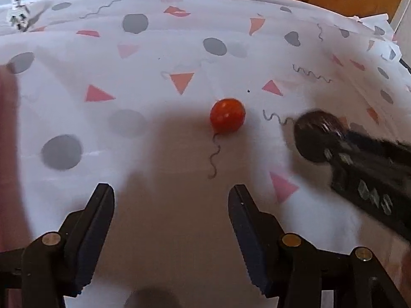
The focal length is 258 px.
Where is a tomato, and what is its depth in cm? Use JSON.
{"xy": [227, 116], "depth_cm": 19.7}
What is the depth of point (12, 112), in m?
0.183
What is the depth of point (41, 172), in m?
0.155
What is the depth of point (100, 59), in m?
0.246
